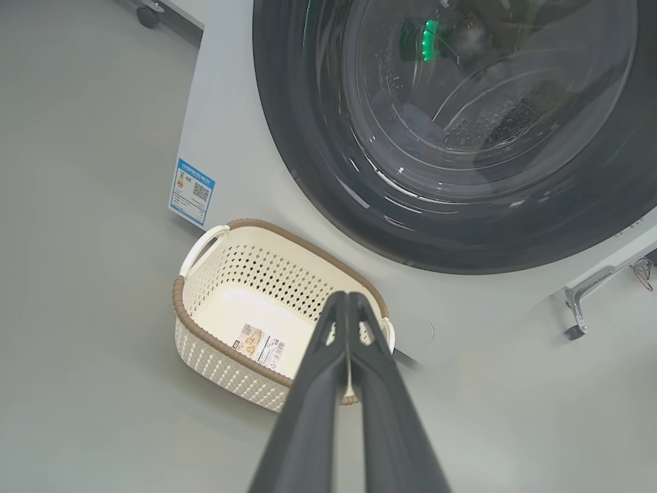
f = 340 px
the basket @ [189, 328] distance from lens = 36 cm
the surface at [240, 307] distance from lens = 55 cm
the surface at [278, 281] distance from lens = 56 cm
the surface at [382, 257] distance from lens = 51 cm
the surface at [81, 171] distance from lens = 57 cm
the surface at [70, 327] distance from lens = 43 cm
